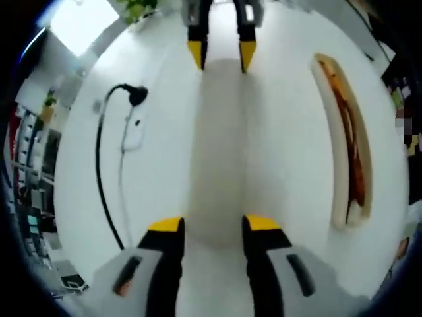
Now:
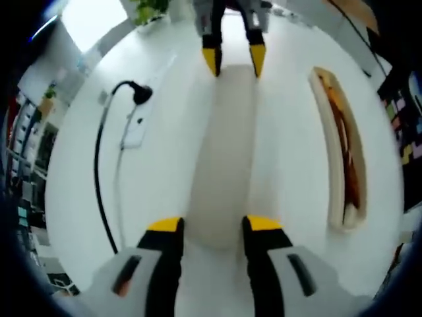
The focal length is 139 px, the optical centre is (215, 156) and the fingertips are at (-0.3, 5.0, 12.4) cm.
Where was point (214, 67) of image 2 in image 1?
[200, 60]
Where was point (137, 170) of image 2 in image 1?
[139, 172]
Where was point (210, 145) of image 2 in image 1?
[201, 144]
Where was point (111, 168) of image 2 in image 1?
[114, 172]
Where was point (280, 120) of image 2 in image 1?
[282, 112]
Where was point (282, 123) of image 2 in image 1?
[284, 115]
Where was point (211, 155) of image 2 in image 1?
[204, 155]
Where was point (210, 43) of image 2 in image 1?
[195, 35]
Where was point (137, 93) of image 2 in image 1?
[132, 95]
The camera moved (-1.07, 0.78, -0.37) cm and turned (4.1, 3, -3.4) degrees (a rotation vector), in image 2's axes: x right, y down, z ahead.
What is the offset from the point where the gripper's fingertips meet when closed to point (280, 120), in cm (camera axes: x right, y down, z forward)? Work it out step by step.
Same point in image 1: (282, 112)
Lens distortion: too large to triangulate
Depth by eye: about 14.9 cm
Right of the camera: about 7.8 cm
Down from the camera: about -4.3 cm
From the fingertips = (right, down, depth) - fingertips = (7.8, -4.3, 14.9) - (-0.3, 5.0, 12.4) = (8.1, -9.3, 2.5) cm
Would the fingertips close on that exact spot? no
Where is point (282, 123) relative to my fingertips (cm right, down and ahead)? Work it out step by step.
Same point in image 1: (284, 115)
Lens distortion: too large to triangulate
Depth by eye: about 14.7 cm
Right of the camera: about 8.0 cm
Down from the camera: about -4.0 cm
From the fingertips = (right, down, depth) - fingertips = (8.0, -4.0, 14.7) - (-0.3, 5.0, 12.4) = (8.3, -9.0, 2.3) cm
Would the fingertips close on that exact spot? no
